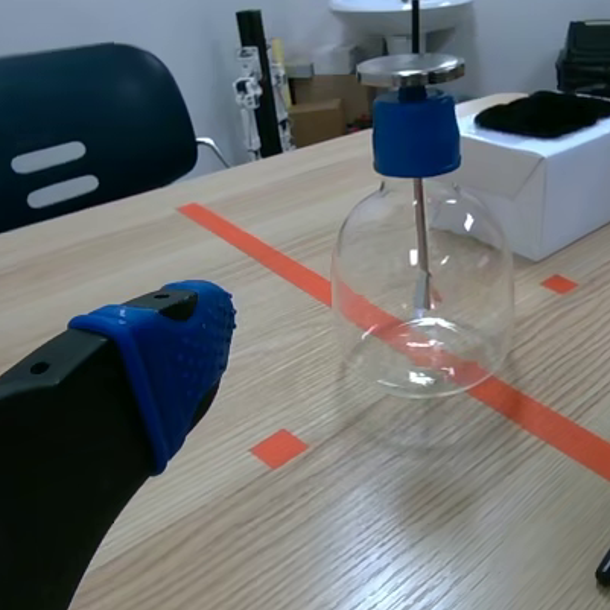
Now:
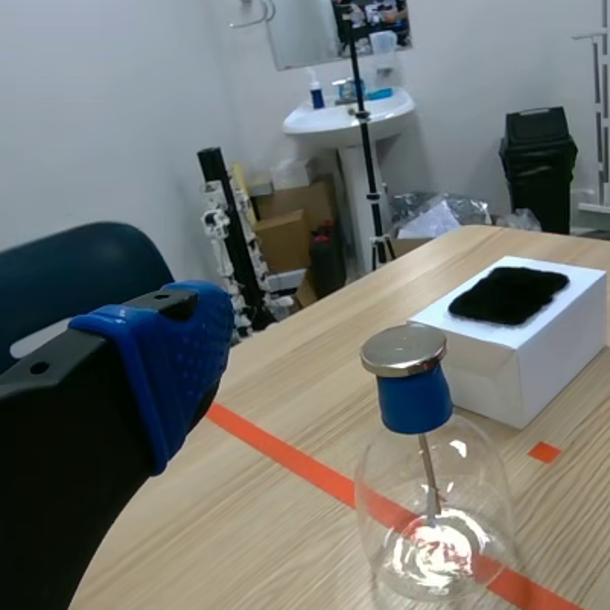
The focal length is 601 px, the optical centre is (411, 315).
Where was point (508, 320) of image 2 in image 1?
[541, 133]
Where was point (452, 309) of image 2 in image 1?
[479, 120]
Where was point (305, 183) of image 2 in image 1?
[346, 71]
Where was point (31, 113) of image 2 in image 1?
out of view
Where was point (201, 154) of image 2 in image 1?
[240, 14]
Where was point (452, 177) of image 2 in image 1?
[501, 85]
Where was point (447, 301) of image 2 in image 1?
[475, 113]
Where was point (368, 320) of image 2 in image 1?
hidden
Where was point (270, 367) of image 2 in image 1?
[271, 185]
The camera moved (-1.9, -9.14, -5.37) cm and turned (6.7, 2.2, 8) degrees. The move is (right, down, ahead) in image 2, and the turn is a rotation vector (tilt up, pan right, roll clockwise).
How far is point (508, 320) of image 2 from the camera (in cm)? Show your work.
In image 1: (541, 133)
Lens distortion: small
Without the rotation = (541, 133) rotated by (-6.7, -2.2, -8) degrees = (493, 194)
Disparity in y = 194 - 320 = -126 px
Pixels from centre = 194 - 315 = -121 px
Depth = (focal length × move down - pixels from centre × move ahead) / disparity = (601 × (-9.14) - (-121) × (-5.37)) / (-126) = (-5493.14 - 649.77) / (-126) = -6142.91 / (-126) = 48.8 cm
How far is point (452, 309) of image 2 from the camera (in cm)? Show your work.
In image 1: (479, 120)
Lens distortion: small
Without the rotation = (479, 120) rotated by (-6.7, -2.2, -8) degrees = (432, 190)
Disparity in y = 190 - 309 = -119 px
Pixels from centre = 190 - 315 = -125 px
Depth = (focal length × move down - pixels from centre × move ahead) / disparity = (601 × (-9.14) - (-125) × (-5.37)) / (-119) = (-5493.14 - 671.25) / (-119) = -6164.39 / (-119) = 51.8 cm
